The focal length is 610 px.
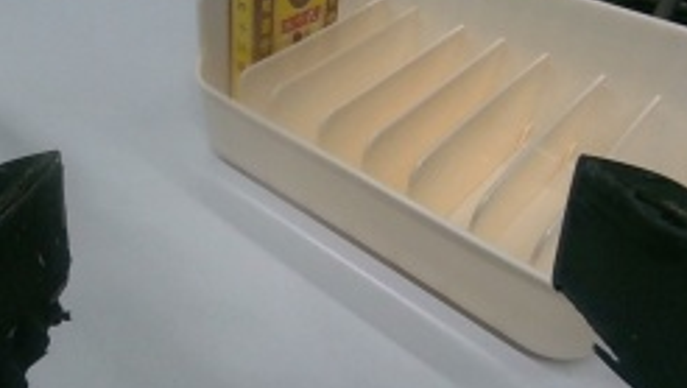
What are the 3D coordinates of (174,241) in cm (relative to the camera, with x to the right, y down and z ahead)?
(-8.2, 2.3, 28.7)

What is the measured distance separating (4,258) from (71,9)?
45.4 cm

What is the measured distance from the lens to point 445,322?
27.2 centimetres

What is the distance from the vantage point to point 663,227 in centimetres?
7.8

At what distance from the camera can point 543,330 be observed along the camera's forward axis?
246mm

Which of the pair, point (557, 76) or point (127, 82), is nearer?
point (557, 76)

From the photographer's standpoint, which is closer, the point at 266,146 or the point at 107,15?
the point at 266,146

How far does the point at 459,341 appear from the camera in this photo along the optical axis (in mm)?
266

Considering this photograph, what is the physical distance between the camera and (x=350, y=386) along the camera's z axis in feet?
0.800

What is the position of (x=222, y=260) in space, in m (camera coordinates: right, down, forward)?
(-0.057, 0.031, 0.282)

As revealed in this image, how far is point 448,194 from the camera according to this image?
0.948 feet

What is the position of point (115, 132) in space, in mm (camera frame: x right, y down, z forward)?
(-135, -36, 345)

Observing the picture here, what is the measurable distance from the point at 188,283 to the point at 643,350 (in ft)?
0.712

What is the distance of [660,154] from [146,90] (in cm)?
28.8

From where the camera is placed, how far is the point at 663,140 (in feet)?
1.019

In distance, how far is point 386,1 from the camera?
1.186 ft

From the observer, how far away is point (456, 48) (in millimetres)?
339

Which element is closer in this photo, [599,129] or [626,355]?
[626,355]

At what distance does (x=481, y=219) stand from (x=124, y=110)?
226 millimetres

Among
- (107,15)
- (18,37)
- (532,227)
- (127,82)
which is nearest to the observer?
(532,227)

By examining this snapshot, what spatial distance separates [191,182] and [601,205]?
0.259 meters

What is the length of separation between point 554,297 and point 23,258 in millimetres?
197

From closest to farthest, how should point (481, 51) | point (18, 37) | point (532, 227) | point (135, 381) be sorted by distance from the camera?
point (135, 381)
point (532, 227)
point (481, 51)
point (18, 37)
